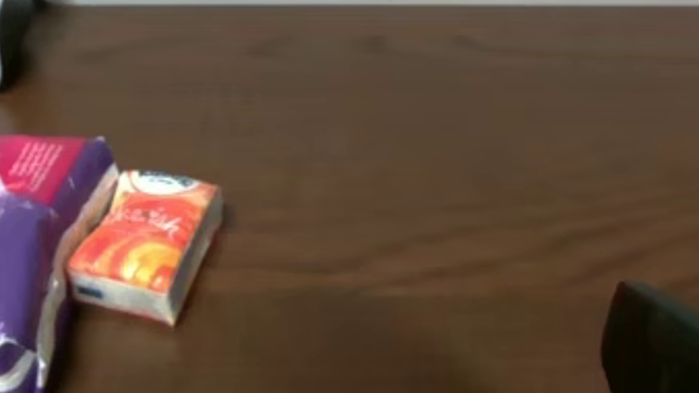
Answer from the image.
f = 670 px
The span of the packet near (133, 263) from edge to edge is 48 mm.
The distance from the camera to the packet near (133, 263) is 289 mm.
